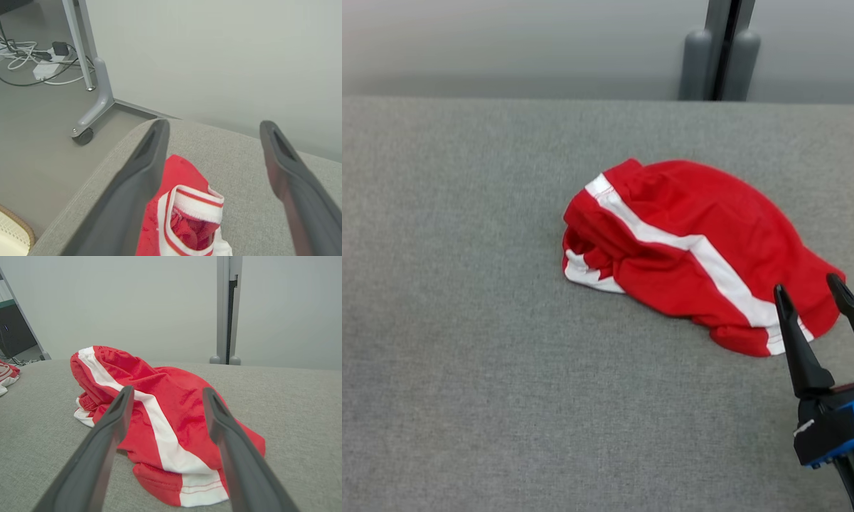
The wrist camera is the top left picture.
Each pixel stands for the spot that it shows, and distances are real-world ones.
A straight line from the spot at pixel column 302, row 203 to the spot at pixel column 214, row 17 would be 22.7 inches long.
The estimated depth of the spot at pixel column 128, row 88 from the camera is 34.6 inches.
Between the spot at pixel column 341, row 123 and the spot at pixel column 238, row 253, the object deeper in the scene is the spot at pixel column 341, row 123.
Relative to the camera, the spot at pixel column 302, row 203 sits at a depth of 2.5 inches.
